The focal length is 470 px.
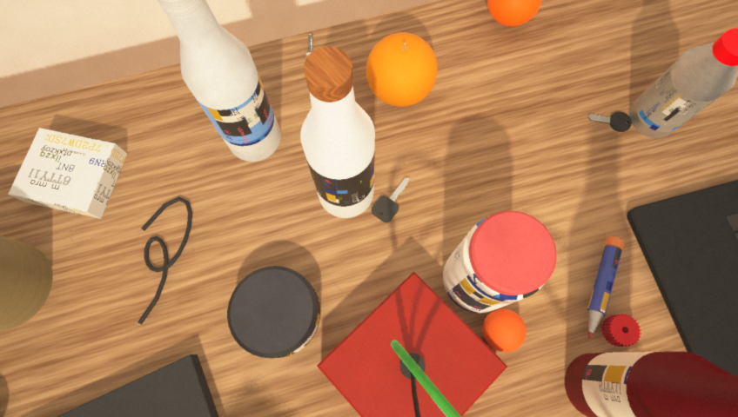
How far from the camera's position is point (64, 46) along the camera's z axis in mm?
680

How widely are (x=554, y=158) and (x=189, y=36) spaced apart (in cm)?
38.8

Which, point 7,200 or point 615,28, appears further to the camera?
point 615,28

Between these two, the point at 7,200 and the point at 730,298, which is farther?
the point at 7,200

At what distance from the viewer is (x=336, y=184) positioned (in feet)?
1.337

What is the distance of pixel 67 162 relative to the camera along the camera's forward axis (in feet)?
1.622

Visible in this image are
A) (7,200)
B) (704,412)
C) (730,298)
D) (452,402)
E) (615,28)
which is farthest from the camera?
(615,28)

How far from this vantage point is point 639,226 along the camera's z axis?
48.9 cm

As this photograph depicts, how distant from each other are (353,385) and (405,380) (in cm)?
4.5

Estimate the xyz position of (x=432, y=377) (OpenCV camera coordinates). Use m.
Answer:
(0.055, 0.148, 0.415)

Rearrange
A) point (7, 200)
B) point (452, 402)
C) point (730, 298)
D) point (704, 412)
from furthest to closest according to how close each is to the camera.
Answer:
point (7, 200) > point (730, 298) > point (452, 402) > point (704, 412)

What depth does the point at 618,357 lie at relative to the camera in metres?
0.384

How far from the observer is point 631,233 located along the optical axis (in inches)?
19.66

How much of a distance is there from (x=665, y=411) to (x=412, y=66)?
14.11 inches

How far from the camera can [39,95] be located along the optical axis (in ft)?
2.482

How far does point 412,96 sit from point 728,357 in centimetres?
39.6

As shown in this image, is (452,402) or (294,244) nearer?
(452,402)

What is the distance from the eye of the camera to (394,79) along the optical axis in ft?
1.594

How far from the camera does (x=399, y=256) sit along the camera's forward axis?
492 millimetres

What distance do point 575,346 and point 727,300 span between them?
0.156 meters

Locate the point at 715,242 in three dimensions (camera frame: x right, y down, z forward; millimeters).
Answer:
(353, 35, 484)

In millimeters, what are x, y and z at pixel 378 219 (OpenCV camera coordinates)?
(10, 12, 504)

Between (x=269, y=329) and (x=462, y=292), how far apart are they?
0.179 metres
